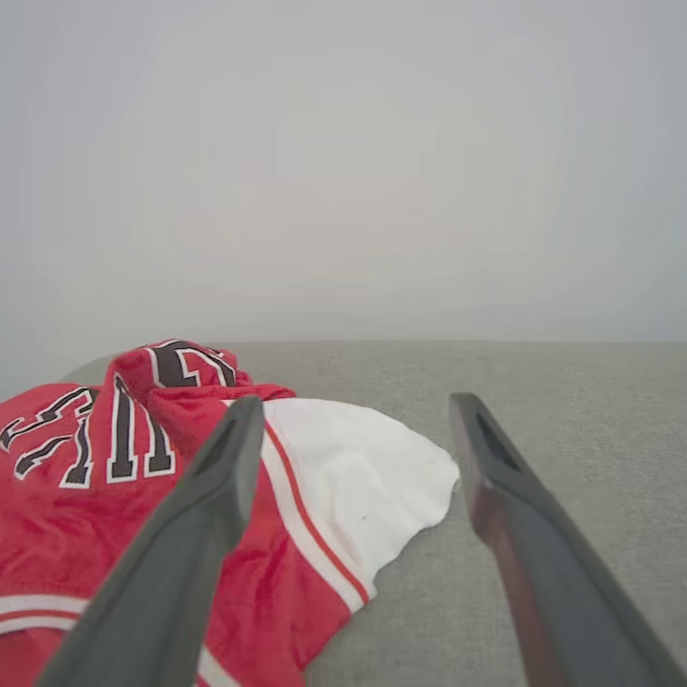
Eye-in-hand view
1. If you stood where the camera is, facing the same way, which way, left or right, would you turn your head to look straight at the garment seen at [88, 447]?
left
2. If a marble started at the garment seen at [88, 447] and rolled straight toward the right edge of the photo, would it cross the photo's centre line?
yes
